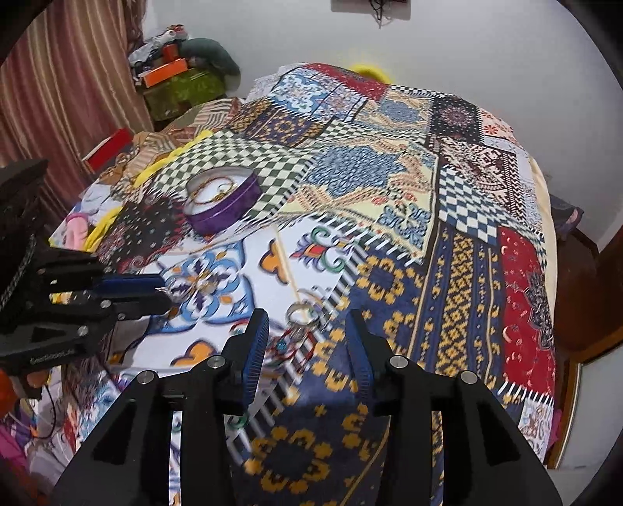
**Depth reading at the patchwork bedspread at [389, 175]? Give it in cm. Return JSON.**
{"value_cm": 25.7}

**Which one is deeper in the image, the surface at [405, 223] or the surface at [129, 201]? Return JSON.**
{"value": "surface at [129, 201]"}

